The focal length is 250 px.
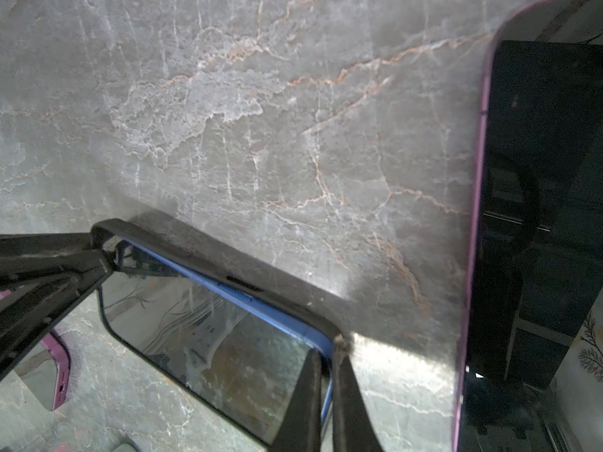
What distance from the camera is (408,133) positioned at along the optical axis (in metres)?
0.08

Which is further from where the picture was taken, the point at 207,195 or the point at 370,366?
the point at 207,195

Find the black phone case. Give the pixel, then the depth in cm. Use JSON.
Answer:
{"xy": [203, 264], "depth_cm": 13.3}

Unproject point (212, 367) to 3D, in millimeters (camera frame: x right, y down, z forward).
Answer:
(-45, 69, 140)

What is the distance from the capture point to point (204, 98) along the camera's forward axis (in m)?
0.12

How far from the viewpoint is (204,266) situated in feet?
0.43

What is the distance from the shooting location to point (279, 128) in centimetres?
10.3

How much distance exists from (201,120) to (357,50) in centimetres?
7.4

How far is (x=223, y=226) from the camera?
0.13m

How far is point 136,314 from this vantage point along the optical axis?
16.2 centimetres

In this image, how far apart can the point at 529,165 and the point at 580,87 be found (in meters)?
0.02

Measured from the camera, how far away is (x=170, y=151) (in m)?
0.13

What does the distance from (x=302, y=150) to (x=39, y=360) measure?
28.8cm

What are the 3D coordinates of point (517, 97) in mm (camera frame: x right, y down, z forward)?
(56, -31, 60)

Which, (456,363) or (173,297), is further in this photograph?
(173,297)

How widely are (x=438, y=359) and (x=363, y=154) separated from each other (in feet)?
0.25

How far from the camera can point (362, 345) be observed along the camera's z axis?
0.349 feet
